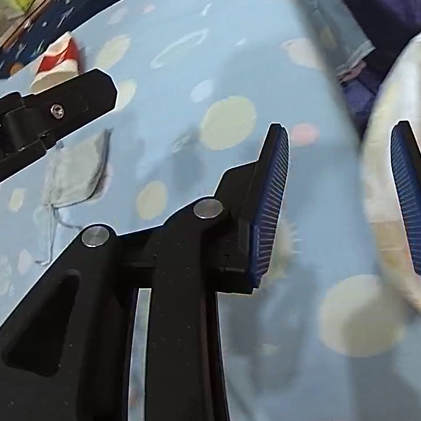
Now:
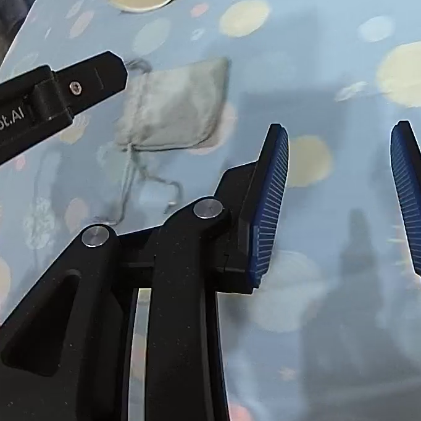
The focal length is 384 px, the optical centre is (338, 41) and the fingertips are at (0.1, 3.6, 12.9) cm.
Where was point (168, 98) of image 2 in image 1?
[70, 166]
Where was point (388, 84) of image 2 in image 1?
[206, 134]
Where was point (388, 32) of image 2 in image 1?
[210, 92]
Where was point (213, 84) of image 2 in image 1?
[97, 152]
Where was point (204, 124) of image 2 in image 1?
[91, 182]
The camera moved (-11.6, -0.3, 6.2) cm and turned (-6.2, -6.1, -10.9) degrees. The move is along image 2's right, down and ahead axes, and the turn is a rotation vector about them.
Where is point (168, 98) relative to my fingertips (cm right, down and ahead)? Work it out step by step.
Same point in image 1: (70, 166)
Lens distortion: too large to triangulate
Depth ≈ 28.2 cm
Right of the camera ≈ -13.6 cm
Down from the camera ≈ 4.6 cm
Offset = (right, down, depth) - fingertips = (-13.6, 4.6, 28.2) - (0.1, 3.6, 12.9) = (-13.7, 1.0, 15.3) cm
Between the fingers? no
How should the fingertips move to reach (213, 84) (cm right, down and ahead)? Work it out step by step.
Same point in image 1: (97, 152)
Lens distortion: too large to triangulate
Depth ≈ 28.0 cm
Right of the camera ≈ -9.5 cm
Down from the camera ≈ 3.3 cm
Offset = (right, down, depth) - fingertips = (-9.5, 3.3, 28.0) - (0.1, 3.6, 12.9) = (-9.6, -0.3, 15.1) cm
Between the fingers? no
